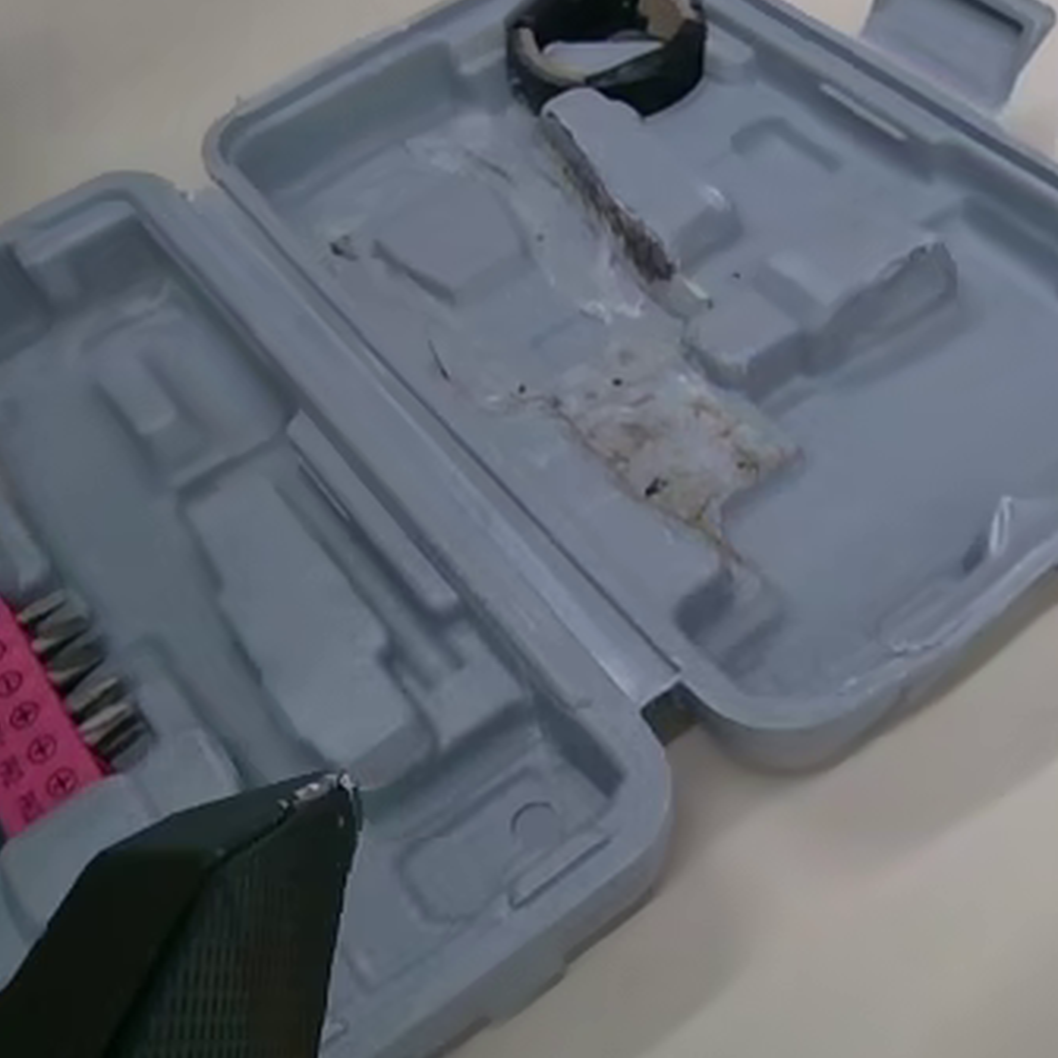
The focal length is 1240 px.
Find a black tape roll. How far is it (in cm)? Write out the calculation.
Position in the image: (593, 7)
Endpoints: (508, 40), (703, 46)
Size in pixels = sqrt((703 - 508)^2 + (46 - 40)^2) = 195 px
True size: about 4.6 cm
Depth = focal length * true size / size in pixels = 1240 * 4.6 / 195 = 29.3 cm
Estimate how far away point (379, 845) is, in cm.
18.4
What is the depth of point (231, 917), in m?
0.075
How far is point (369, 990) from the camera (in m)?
0.172
